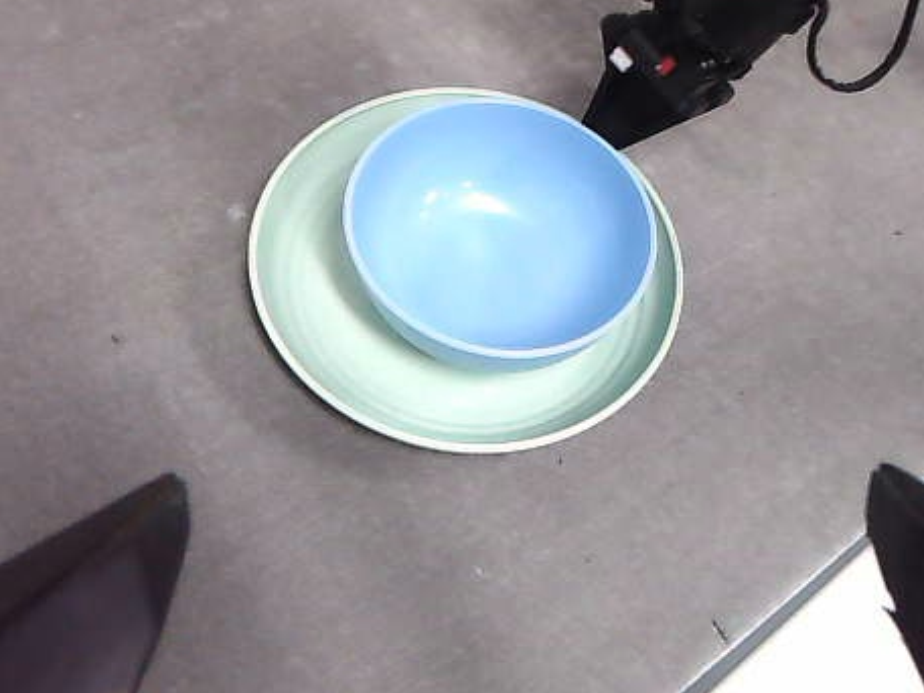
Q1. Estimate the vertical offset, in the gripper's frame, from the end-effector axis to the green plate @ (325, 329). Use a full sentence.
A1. The up/down offset of the green plate @ (325, 329) from the tool axis, in the gripper frame, is 9.5 cm down.

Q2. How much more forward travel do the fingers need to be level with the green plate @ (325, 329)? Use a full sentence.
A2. The approach depth from the fingertips to the green plate @ (325, 329) is about 26.9 cm.

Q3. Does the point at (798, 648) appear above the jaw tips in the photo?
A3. No.

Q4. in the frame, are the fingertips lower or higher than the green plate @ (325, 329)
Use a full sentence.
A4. The fingertips are lower in the frame.

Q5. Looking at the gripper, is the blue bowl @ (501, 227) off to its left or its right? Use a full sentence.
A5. Aligning the TCP with the blue bowl @ (501, 227) requires a shift to the left.

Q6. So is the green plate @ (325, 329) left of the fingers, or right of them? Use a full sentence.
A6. Horizontally, the green plate @ (325, 329) is offset from the gripper to the left.

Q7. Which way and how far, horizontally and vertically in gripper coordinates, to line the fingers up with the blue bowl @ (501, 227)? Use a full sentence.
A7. Aligning the claw with the blue bowl @ (501, 227) in the gripper's own frame takes 1.6 cm left and 6.8 cm down.

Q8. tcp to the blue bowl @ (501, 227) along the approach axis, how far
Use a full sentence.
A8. To be level with the blue bowl @ (501, 227), the gripper must still advance 33.4 cm.

